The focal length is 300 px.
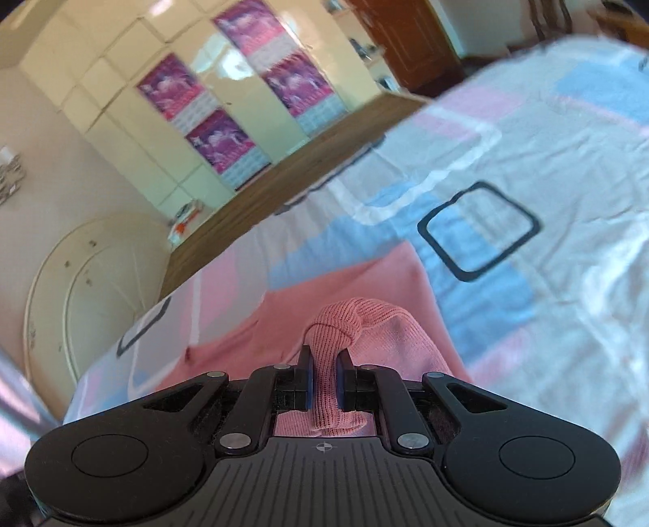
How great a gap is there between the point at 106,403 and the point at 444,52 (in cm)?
365.9

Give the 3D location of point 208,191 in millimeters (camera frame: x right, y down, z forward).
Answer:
(-969, -751, 2301)

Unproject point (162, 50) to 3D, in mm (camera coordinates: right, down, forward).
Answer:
(-1187, -1695, 1467)

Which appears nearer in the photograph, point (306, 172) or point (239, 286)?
point (239, 286)

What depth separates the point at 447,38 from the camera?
217.8 centimetres

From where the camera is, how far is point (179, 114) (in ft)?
6.05

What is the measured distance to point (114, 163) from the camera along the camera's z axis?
1.88 meters

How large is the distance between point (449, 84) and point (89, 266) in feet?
10.29

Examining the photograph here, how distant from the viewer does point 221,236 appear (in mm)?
1649

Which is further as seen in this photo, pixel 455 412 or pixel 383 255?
pixel 383 255

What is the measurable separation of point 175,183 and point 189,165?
0.647 ft

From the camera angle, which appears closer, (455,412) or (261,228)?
(455,412)

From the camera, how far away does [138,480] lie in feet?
0.13

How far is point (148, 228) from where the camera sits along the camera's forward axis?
195.7cm

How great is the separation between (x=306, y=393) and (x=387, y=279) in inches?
8.87

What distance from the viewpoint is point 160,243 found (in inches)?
79.02

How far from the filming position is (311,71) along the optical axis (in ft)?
6.22

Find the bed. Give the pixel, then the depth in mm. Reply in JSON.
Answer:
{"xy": [527, 142], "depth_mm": 290}
